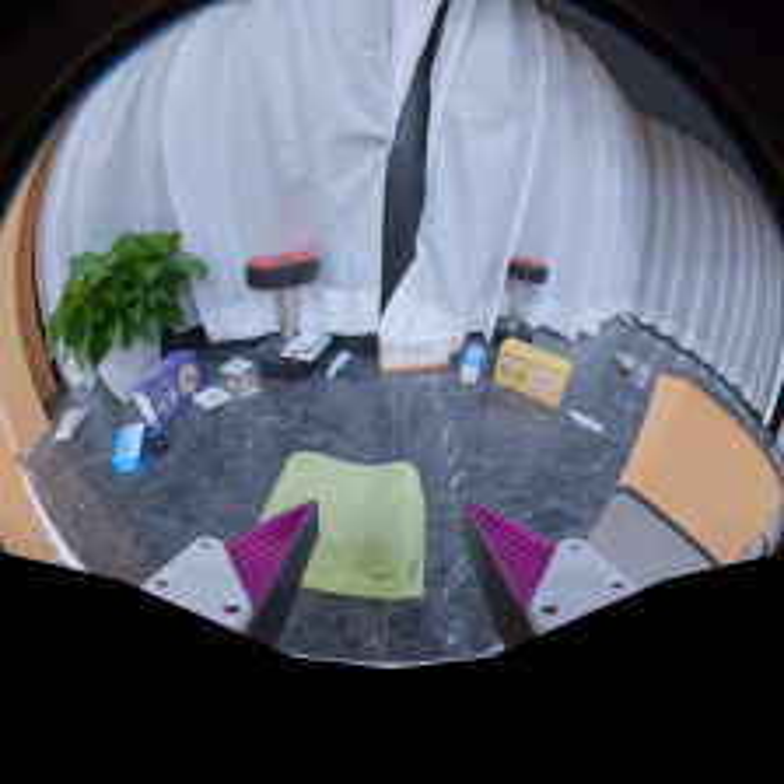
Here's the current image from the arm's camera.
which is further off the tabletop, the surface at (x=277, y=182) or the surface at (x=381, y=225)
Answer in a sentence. It's the surface at (x=277, y=182).
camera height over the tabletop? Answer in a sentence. The camera is at 37 cm.
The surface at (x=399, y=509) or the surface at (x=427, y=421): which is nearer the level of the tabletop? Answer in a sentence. It's the surface at (x=427, y=421).
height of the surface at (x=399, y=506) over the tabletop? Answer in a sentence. Its height is 3 cm.
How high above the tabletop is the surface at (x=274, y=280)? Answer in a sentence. It's 23 cm up.
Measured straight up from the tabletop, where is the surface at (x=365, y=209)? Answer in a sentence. Its height is 36 cm.
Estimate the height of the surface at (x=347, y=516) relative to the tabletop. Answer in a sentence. It's 3 cm up.
